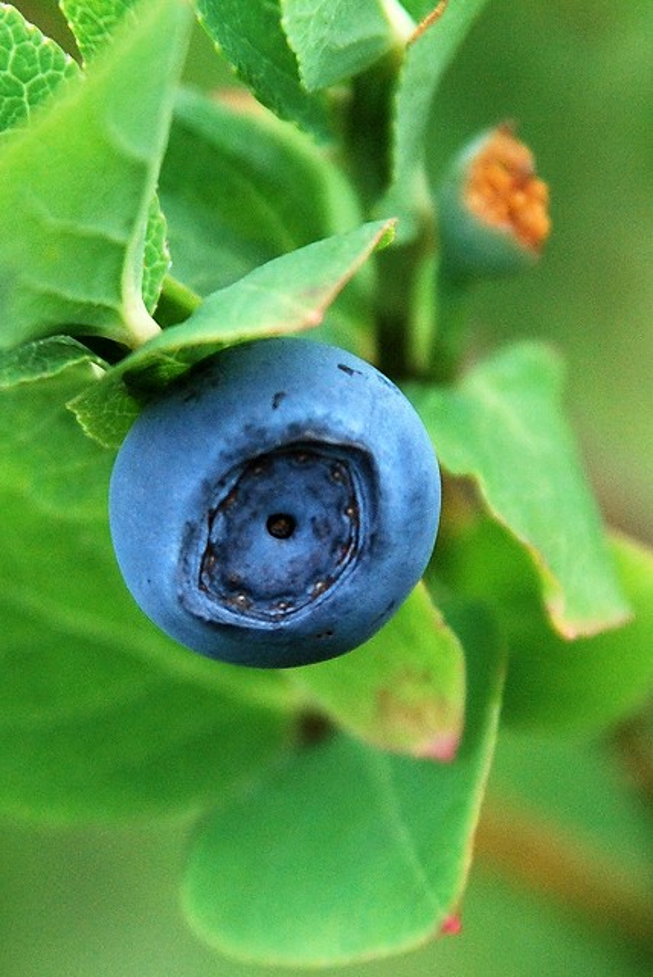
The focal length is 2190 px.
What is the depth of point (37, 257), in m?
0.05
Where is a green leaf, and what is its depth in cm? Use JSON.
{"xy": [347, 844], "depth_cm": 6.7}
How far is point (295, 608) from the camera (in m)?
0.05
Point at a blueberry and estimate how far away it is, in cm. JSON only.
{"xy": [275, 504], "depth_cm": 4.9}
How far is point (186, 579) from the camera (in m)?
0.05
